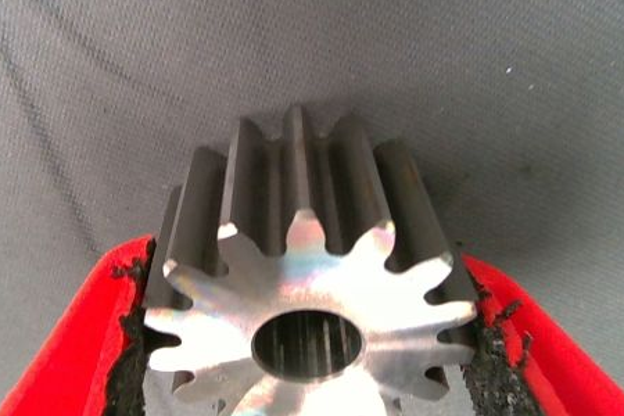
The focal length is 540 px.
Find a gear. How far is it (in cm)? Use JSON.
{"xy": [318, 294], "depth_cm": 7.2}
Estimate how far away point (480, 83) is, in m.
0.093
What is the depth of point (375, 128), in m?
0.098
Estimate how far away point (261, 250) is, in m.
0.070
